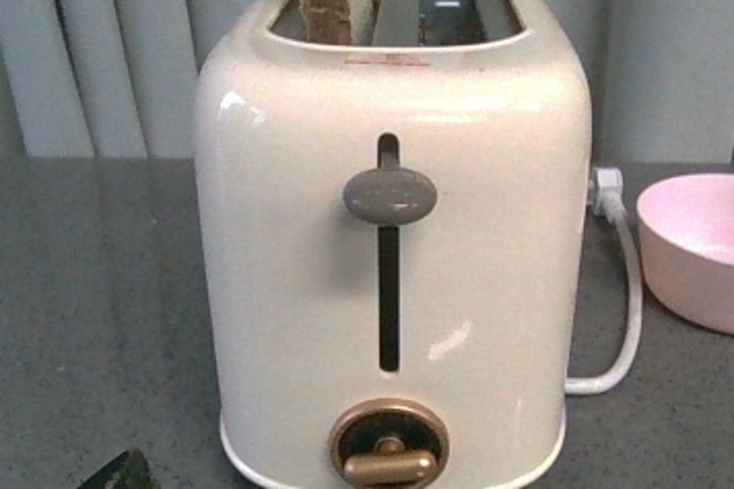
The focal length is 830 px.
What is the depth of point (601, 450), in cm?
33.3
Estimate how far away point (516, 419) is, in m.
0.278
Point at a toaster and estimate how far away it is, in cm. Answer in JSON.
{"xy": [392, 184], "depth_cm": 21.2}
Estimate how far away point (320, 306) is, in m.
0.248
